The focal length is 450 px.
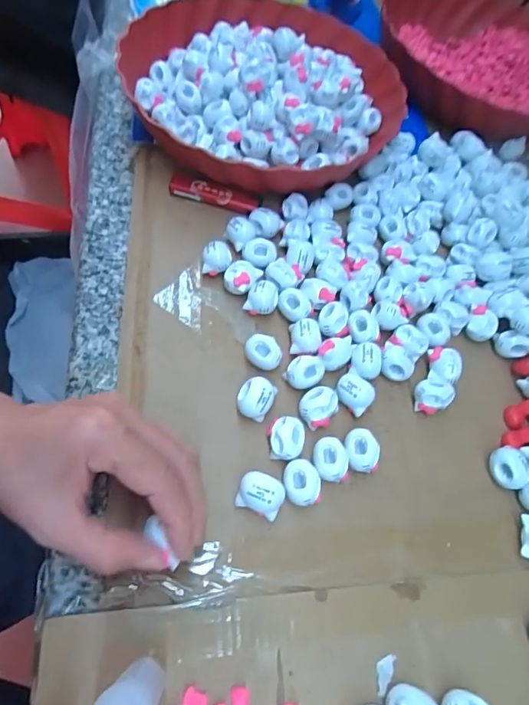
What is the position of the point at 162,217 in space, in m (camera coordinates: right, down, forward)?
(-0.084, -0.111, 0.373)

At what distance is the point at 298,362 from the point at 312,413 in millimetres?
35

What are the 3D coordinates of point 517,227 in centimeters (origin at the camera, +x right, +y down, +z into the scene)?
(20.2, -10.0, 36.1)

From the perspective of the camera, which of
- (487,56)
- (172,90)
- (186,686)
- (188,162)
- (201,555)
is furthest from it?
(487,56)

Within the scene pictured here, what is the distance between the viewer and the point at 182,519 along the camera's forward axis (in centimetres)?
21.5

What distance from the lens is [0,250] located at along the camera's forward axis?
1.020 m

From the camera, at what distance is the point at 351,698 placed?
8.96 inches

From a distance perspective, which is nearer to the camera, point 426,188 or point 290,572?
point 290,572

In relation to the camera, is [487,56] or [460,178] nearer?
[460,178]

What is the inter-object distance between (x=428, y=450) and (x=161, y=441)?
179 mm

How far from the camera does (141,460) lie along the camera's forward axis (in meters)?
0.211

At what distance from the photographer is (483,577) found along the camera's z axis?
267 millimetres

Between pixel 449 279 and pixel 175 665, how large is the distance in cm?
31.3

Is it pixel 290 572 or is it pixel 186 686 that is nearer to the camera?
pixel 186 686

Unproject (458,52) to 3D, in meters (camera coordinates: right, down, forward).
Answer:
(0.228, -0.354, 0.533)

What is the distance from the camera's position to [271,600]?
243 millimetres

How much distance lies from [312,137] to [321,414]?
22.4 centimetres

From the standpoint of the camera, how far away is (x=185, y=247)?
355mm

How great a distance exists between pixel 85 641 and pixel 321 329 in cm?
22.6

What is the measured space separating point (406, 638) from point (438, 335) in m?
0.193

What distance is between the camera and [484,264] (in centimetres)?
35.3

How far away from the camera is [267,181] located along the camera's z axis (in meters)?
0.348

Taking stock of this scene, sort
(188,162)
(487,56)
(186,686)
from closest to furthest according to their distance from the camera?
(186,686)
(188,162)
(487,56)
